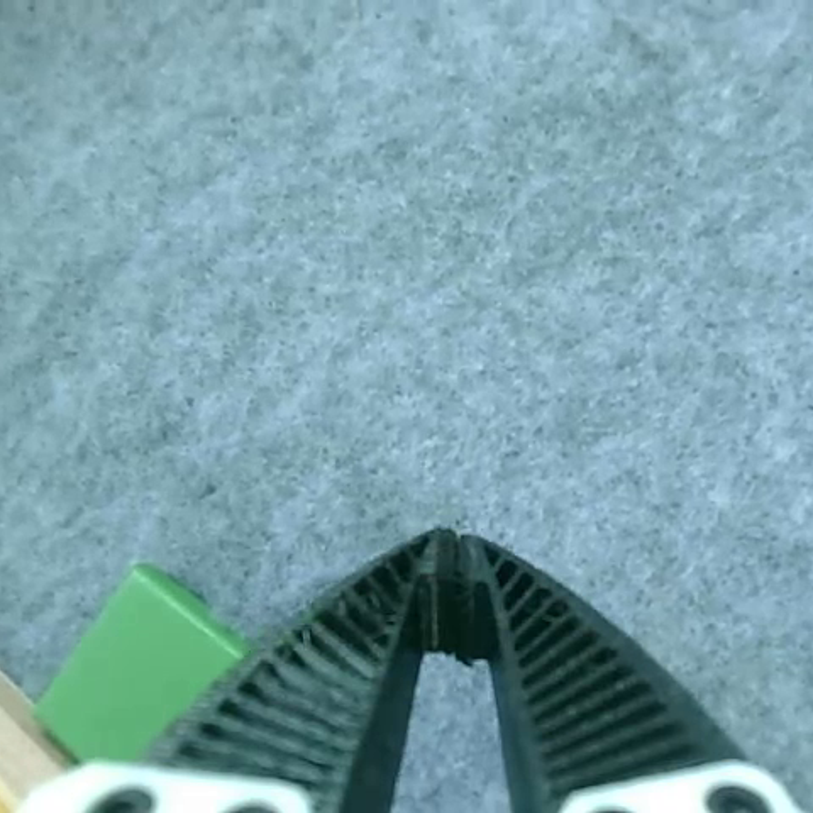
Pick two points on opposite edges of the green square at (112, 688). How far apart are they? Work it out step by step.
True size ≈ 3.7 cm
Edges: (60, 744), (198, 600)
Apparent size = √((198 − 60)² + (744 − 600)²) = 199 px
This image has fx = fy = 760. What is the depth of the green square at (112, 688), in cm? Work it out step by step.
Distance = focal length × true size / apparent size = 760 × 3.7 / 199 = 14.1 cm
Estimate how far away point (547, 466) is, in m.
0.151
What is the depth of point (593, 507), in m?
0.147
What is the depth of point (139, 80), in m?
0.199
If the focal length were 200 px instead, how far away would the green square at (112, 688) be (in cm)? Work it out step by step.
Distance = focal length × true size / apparent size = 200 × 3.7 / 199 = 3.7 cm
